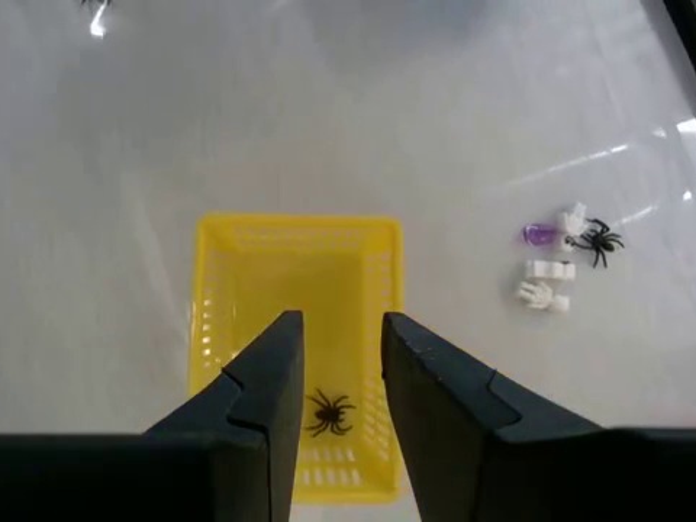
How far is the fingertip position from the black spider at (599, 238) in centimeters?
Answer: 28.5 centimeters away.
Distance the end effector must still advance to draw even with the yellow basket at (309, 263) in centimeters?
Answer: Approximately 19.3 centimeters.
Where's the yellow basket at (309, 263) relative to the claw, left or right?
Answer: Left, judging by the image.
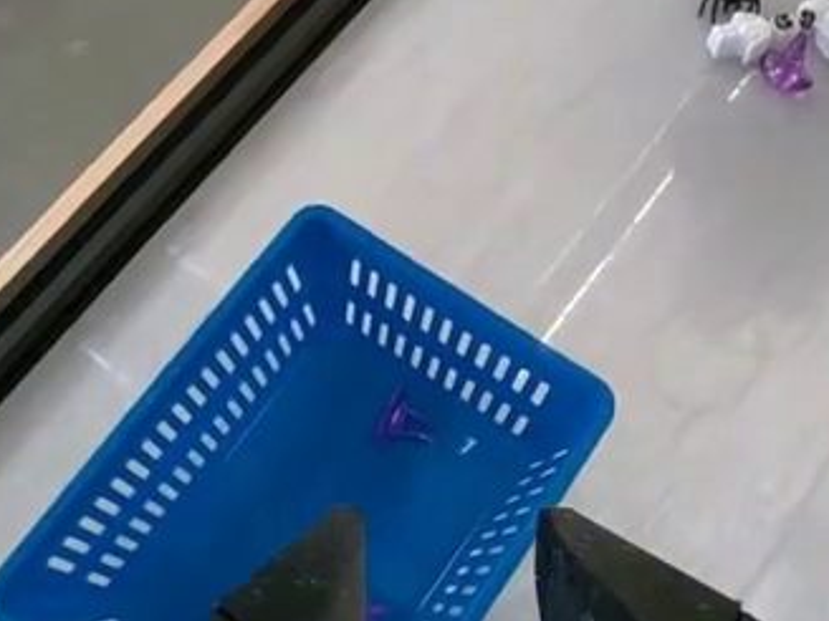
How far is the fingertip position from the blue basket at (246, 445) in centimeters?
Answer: 18.6 centimeters away.
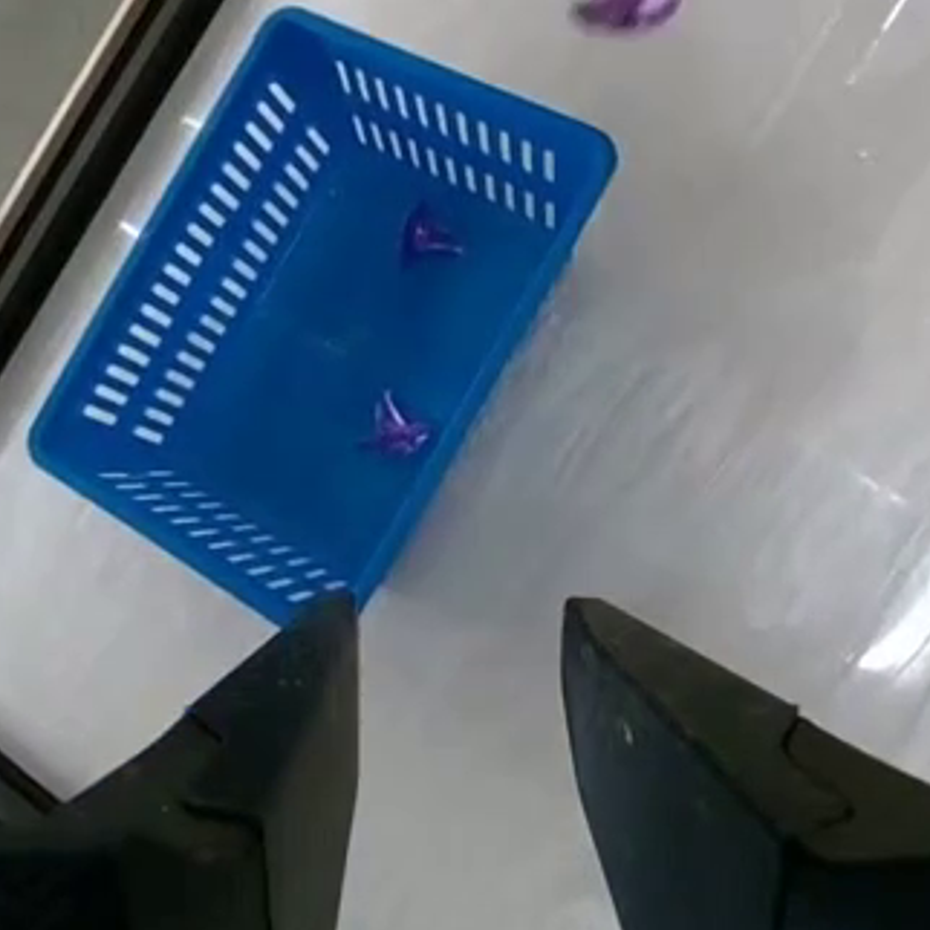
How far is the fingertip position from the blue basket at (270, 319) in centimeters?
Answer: 22.3 centimeters away.
